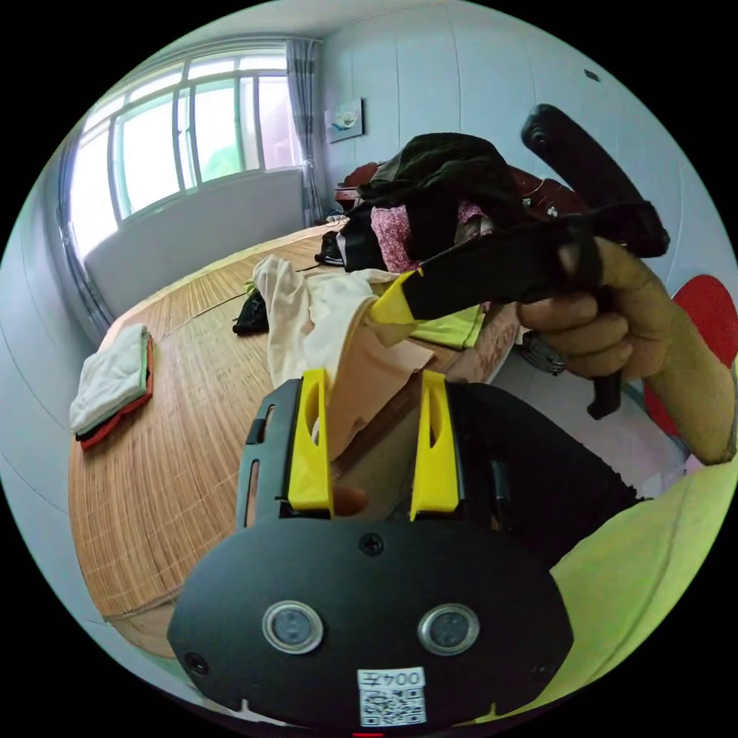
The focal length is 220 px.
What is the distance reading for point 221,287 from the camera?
2.958 ft

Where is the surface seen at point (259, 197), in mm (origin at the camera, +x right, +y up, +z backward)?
(-1176, 1885, -1638)

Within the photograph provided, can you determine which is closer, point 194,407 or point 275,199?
point 194,407

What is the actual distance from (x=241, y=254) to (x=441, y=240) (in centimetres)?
139.3

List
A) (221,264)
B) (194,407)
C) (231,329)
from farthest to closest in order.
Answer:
(221,264) > (231,329) > (194,407)

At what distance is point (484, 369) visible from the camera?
0.56 metres

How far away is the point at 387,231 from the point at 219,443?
0.82 meters

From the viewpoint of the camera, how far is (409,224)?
25.93 inches

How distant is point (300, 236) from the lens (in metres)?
1.45

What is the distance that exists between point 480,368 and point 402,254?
47.8cm

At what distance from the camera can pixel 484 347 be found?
1.872 feet

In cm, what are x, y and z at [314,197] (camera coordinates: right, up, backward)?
(-66.5, 208.8, -197.4)

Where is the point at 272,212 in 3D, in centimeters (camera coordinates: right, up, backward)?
(-108.2, 179.5, -183.8)

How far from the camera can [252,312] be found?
24.24 inches

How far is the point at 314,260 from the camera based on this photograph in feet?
3.43

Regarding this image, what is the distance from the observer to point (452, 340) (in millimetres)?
539

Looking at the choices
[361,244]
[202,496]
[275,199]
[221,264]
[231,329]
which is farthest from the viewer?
[275,199]

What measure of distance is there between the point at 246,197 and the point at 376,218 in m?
1.97

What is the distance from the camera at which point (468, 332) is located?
550 millimetres

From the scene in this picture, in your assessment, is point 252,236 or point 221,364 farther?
point 252,236

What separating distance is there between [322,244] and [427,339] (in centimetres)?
86.5

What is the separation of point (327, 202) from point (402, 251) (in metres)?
2.26

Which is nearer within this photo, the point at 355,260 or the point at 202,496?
the point at 202,496
